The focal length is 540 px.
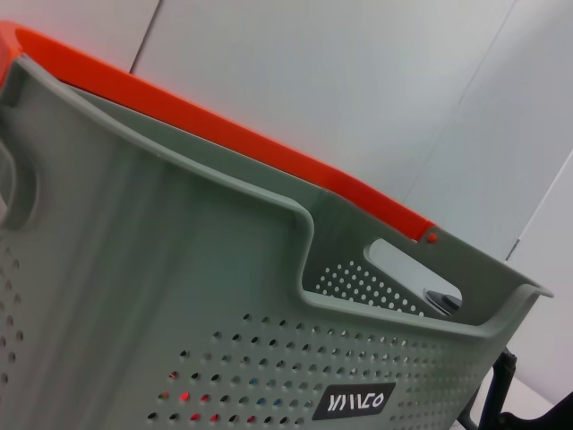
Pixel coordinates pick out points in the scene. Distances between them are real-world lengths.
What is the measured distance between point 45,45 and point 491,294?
0.371 meters

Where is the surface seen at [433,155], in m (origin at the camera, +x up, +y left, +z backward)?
(0.078, -0.190, -0.683)

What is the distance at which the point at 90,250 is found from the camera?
19.7cm

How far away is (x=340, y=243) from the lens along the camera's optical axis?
54.9 centimetres

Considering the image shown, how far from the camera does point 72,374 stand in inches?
8.00

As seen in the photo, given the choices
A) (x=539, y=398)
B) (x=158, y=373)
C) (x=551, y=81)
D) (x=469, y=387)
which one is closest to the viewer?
(x=158, y=373)

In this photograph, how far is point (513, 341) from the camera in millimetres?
943

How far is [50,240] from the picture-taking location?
210 millimetres

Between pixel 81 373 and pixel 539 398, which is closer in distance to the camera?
pixel 81 373

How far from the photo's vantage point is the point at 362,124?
0.577m

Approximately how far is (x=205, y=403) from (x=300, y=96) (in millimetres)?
340

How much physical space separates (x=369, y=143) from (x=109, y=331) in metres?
0.447

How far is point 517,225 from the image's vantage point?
924 mm

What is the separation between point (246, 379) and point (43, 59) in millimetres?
250

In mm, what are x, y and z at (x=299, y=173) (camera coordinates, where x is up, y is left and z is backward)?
(44, -18, -532)

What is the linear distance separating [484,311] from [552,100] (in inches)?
19.58

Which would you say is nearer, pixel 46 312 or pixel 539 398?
pixel 46 312

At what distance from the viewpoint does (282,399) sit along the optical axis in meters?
0.260

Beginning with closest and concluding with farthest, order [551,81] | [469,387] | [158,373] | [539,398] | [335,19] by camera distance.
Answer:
[158,373]
[469,387]
[335,19]
[551,81]
[539,398]

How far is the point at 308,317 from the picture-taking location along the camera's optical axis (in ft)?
0.800

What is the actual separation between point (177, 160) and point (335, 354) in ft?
0.447

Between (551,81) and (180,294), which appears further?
(551,81)

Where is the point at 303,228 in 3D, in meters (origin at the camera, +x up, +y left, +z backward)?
(-0.004, -0.009, -0.212)
